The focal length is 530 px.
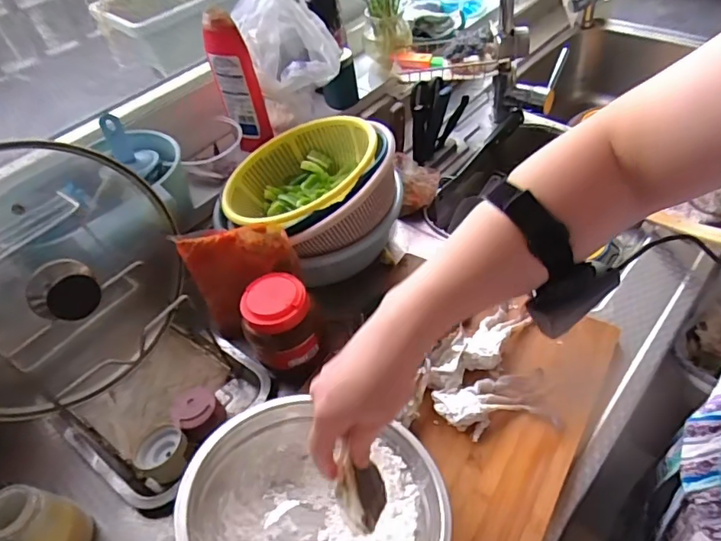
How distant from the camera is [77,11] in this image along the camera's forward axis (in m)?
1.260

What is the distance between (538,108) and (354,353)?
74.5 cm

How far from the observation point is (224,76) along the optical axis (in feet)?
2.552

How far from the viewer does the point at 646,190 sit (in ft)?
1.095

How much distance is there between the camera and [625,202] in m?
0.342

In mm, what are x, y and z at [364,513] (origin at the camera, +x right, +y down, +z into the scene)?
(4, 189, 411)

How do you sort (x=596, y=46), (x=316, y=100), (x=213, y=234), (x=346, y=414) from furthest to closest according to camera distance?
(x=596, y=46)
(x=316, y=100)
(x=213, y=234)
(x=346, y=414)

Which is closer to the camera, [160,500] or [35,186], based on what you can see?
[160,500]

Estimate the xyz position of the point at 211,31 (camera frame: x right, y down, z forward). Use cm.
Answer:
(-19.8, -32.0, 72.9)

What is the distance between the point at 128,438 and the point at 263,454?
0.210 m

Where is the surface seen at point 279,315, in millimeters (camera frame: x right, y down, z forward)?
(-83, 47, 559)

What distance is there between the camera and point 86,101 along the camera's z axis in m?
1.451

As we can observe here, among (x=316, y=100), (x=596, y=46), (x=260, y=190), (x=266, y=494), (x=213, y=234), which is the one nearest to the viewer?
(x=266, y=494)

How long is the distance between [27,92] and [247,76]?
0.915m

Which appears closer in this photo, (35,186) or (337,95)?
(35,186)

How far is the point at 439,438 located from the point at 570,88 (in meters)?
1.152

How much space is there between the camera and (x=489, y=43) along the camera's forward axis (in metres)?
0.907

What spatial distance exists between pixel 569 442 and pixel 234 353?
400 millimetres

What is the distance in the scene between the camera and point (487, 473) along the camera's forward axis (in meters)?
0.509

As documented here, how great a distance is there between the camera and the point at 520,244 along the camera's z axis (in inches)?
14.04

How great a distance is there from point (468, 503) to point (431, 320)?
234 mm

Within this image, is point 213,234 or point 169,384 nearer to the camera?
point 213,234

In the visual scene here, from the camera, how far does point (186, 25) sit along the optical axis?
91.3 centimetres
